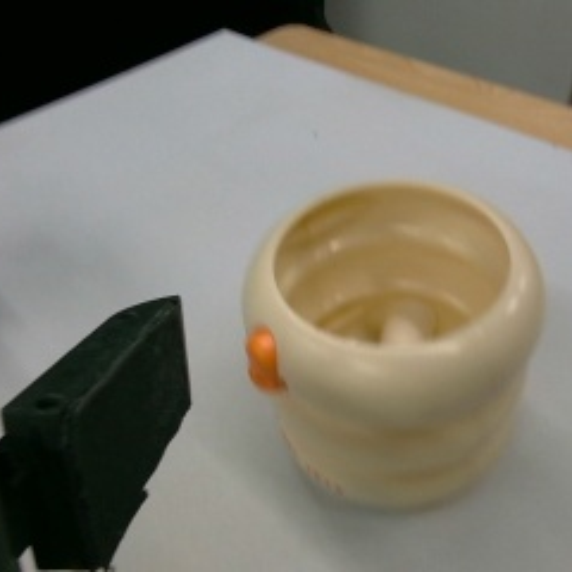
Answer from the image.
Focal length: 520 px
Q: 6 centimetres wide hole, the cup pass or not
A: No.
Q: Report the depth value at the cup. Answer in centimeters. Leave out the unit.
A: 22.8
